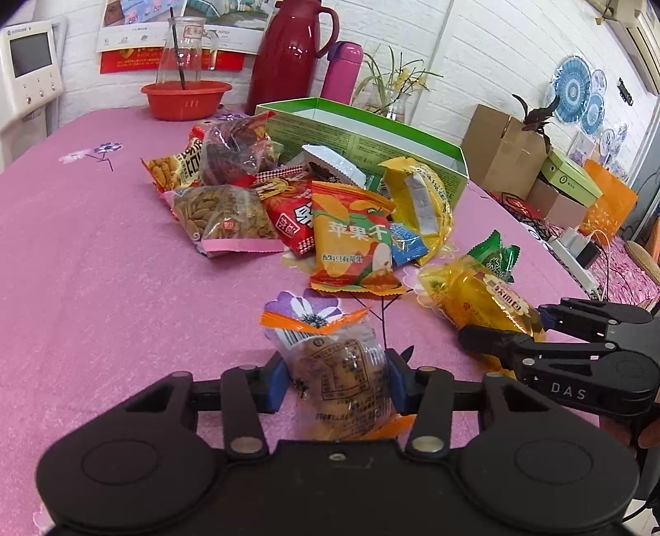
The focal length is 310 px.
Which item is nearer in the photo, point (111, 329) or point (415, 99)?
point (111, 329)

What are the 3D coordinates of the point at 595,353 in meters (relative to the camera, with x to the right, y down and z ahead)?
(0.143, 0.039, 0.123)

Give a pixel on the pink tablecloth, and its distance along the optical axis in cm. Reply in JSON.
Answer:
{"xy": [103, 267], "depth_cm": 17.5}

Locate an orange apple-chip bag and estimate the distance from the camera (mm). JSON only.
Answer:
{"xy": [350, 238], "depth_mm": 222}

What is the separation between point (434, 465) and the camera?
0.05 metres

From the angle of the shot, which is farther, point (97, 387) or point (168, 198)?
point (168, 198)

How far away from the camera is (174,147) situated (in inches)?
13.89

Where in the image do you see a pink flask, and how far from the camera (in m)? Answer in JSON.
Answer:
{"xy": [340, 71], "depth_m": 0.495}

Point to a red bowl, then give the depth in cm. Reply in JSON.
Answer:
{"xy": [185, 98], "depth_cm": 41.3}

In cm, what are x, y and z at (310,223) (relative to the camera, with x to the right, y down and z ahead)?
(-2.1, -4.7, 23.9)

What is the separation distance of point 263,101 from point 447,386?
2.052 ft

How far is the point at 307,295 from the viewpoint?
0.21m

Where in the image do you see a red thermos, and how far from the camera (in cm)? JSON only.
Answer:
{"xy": [288, 53], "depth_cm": 47.5}

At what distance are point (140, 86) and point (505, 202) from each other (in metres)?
1.01

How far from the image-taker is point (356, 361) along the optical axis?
12.5cm

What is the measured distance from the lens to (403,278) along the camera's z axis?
0.831 feet

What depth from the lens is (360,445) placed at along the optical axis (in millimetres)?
61

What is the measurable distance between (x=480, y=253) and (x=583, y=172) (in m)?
1.04

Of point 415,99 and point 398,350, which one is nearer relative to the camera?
point 398,350

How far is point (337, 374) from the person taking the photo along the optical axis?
0.406 feet

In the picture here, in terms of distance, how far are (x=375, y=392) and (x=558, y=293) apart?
1.084ft

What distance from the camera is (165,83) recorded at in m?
0.43
